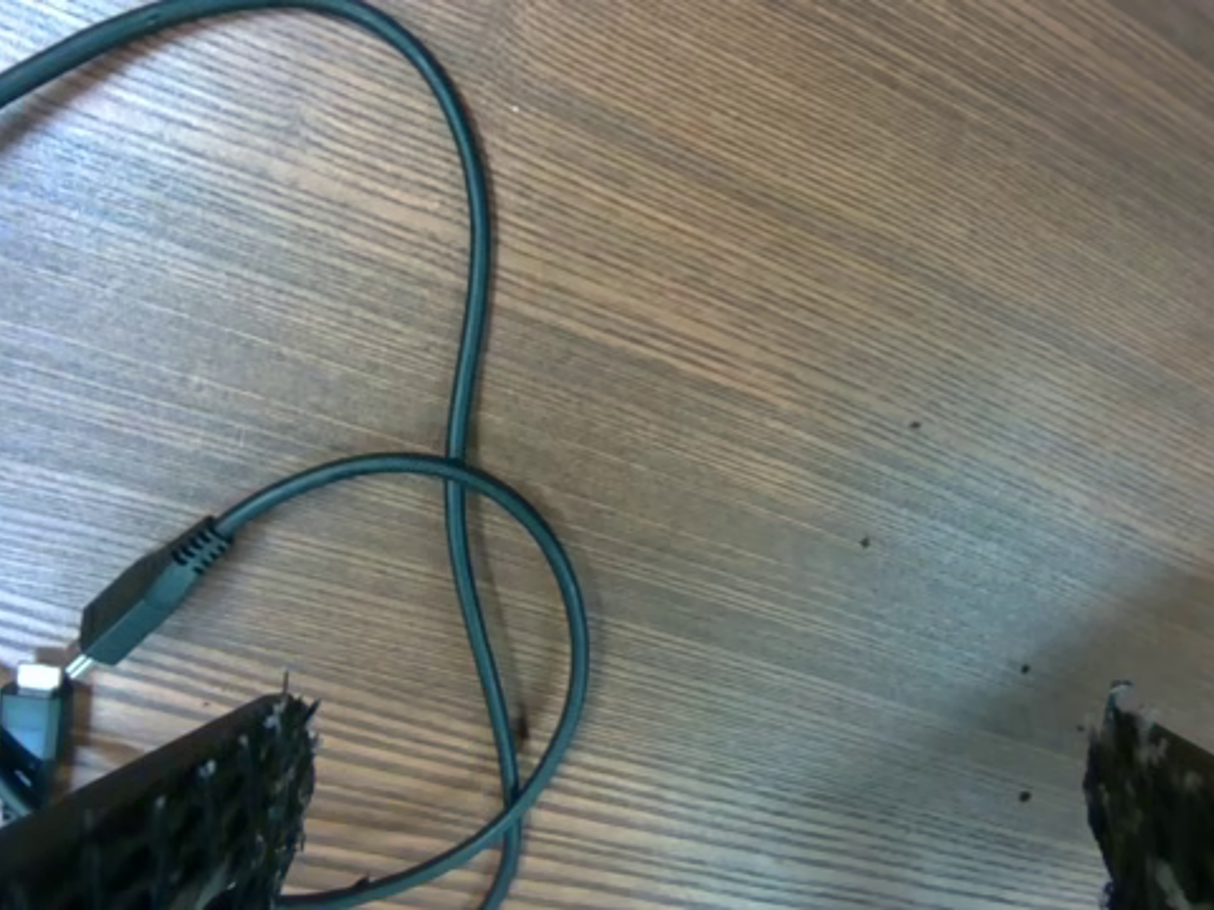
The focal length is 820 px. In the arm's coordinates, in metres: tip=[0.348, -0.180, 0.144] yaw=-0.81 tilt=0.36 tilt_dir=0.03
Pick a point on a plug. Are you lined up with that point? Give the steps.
Plug: pixel (150, 590)
Spot straight below the gripper: (580, 472)
Offset right in the image: about -0.111 m
Offset up in the image: about -0.023 m
Image right, in the arm's axes = (cos(yaw), sin(yaw)) = (cos(-0.81), sin(-0.81)) = (0.689, -0.724)
Image up, in the arm's axes = (-sin(yaw), cos(yaw)) = (0.724, 0.689)
Move = offset right * image right + offset up * image up = -0.111 * (0.689, -0.724) + (-0.023) * (0.724, 0.689) = (-0.093, 0.065) m
New position = tip + move = (0.348, -0.180) + (-0.093, 0.065) = (0.255, -0.115) m
Length of the move = sqrt((-0.093)^2 + 0.065^2) = 0.113 m
Lined up (within 0.02 m)? 0.113 >= 0.02, so no
